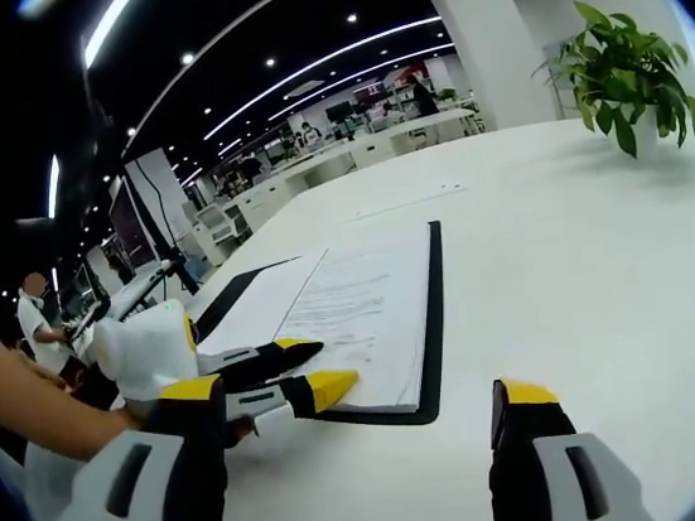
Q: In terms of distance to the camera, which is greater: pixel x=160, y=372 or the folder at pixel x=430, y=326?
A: The folder at pixel x=430, y=326
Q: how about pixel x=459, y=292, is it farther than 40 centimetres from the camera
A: No
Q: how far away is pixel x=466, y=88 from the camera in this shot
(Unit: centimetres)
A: 516.9 centimetres
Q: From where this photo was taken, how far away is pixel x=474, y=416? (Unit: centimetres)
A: 14.5 centimetres
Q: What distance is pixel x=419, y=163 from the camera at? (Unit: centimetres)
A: 80.3 centimetres
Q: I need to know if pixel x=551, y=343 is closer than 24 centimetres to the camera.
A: Yes
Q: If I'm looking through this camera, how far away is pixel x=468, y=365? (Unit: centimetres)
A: 18.3 centimetres
